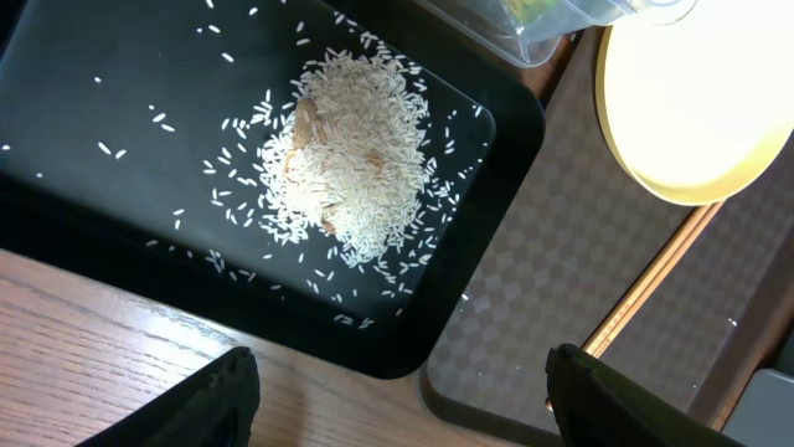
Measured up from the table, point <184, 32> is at 0.0 cm.
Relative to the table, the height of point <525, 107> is 2.5 cm.
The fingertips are 16.4 cm off the table.
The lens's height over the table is 24.6 cm.
